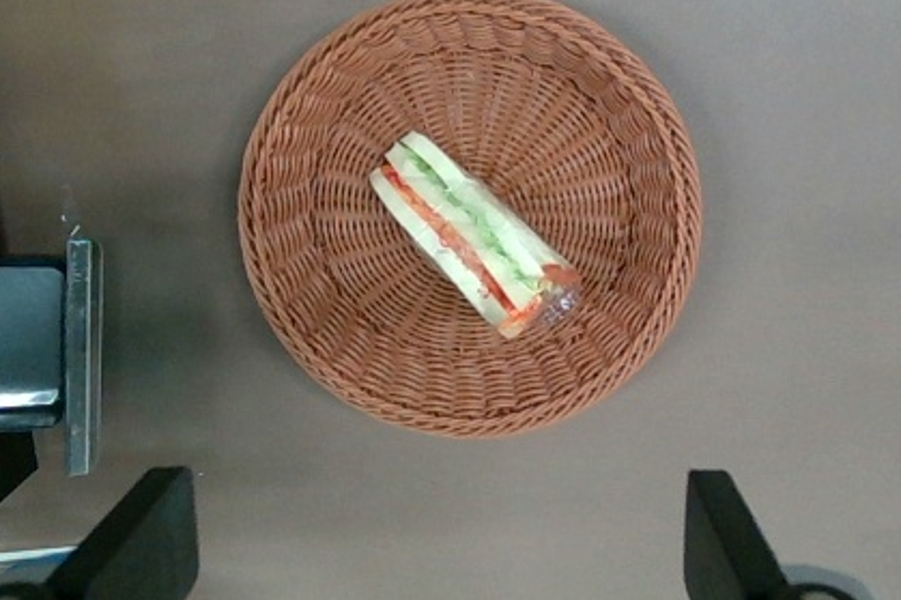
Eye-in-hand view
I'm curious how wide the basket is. ~29.5 cm
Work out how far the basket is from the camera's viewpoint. ~54.9 cm
